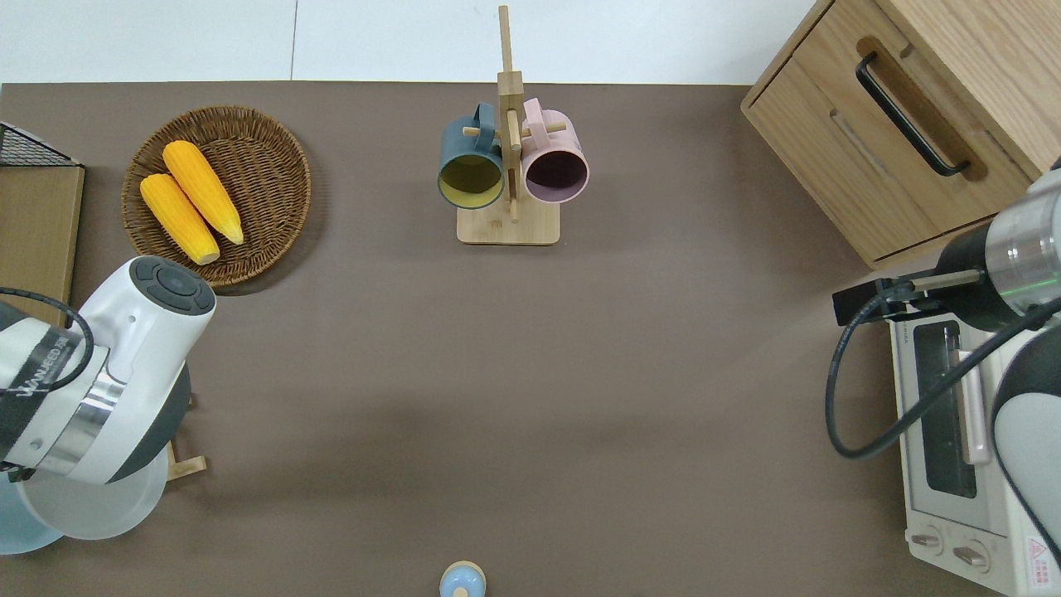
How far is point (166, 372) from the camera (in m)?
0.449
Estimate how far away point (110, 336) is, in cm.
44.9
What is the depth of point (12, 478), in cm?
60.3
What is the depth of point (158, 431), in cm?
43.5
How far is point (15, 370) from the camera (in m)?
0.379
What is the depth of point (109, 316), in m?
0.448
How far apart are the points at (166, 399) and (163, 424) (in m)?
0.019
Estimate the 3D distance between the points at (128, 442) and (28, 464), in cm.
6.2
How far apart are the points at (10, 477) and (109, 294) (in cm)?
32.8
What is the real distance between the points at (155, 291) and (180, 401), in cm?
9.0
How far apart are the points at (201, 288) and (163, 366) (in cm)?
7.5
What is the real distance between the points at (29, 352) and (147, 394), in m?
0.076
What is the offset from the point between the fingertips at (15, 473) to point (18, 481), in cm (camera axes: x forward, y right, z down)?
-0.6, 0.9, 0.6
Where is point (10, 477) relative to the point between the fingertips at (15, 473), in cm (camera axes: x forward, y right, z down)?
-1.4, 0.7, -0.1
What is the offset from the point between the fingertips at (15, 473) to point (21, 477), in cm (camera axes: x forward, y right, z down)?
-1.2, 1.7, 0.0
